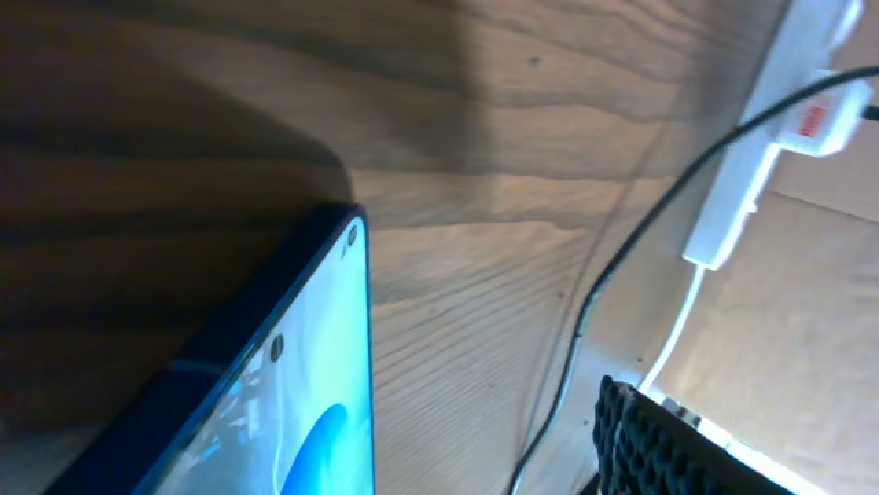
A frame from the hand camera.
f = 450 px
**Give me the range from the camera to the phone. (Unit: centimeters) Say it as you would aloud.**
seven centimetres

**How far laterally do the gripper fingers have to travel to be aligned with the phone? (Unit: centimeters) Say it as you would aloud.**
three centimetres left

